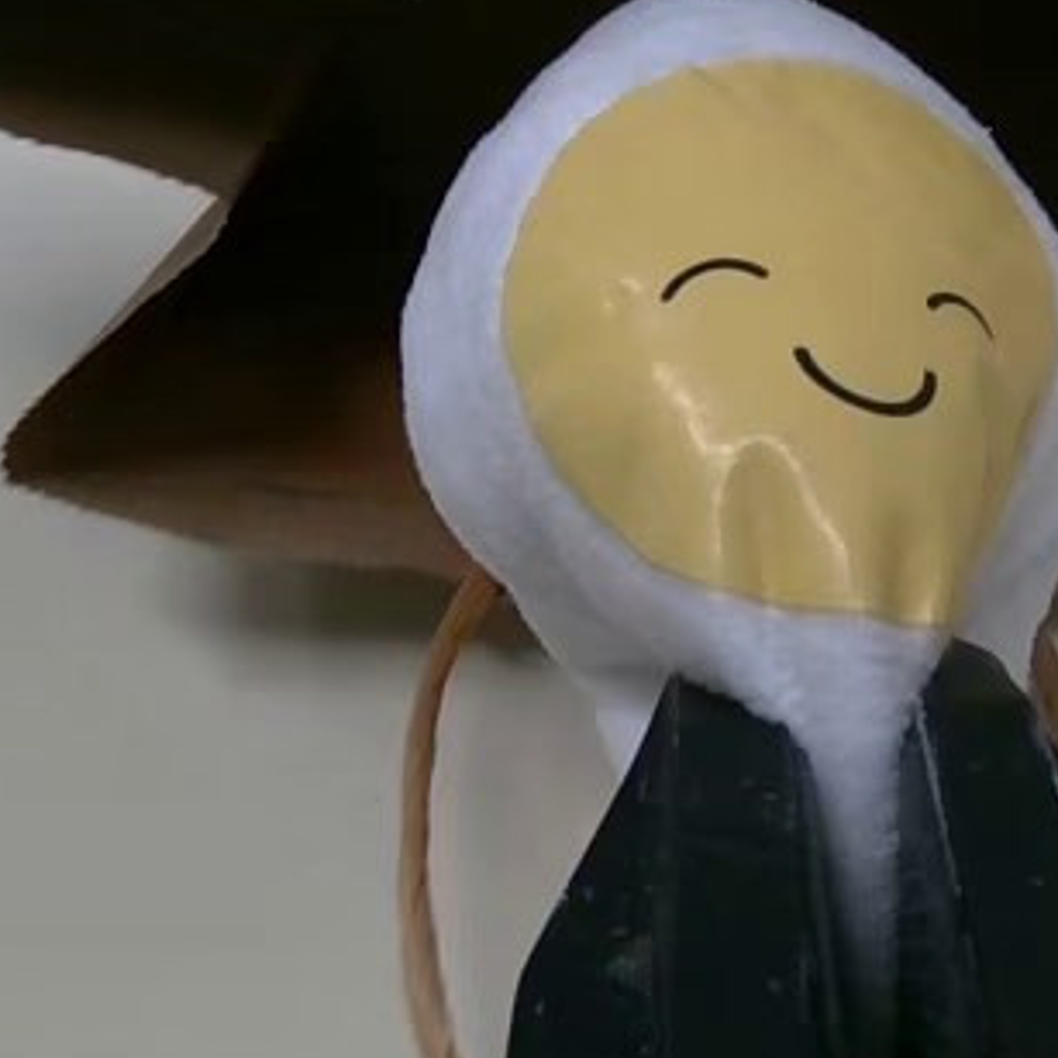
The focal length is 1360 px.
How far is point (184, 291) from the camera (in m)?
0.186
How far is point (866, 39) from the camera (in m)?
0.108
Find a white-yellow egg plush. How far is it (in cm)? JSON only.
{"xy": [777, 373], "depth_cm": 8.6}
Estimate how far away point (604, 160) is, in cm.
9.6
